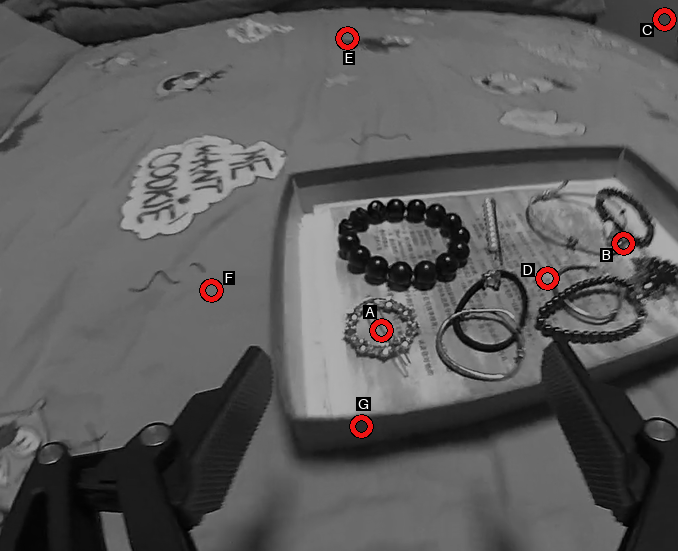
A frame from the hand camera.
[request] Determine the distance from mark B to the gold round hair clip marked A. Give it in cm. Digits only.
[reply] 19.0
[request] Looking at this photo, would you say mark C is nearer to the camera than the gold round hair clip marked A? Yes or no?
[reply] No.
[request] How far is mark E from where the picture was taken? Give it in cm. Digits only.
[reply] 68.2
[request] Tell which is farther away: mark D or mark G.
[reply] mark D
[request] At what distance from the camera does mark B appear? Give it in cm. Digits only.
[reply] 24.4
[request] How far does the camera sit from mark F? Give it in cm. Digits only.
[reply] 25.5
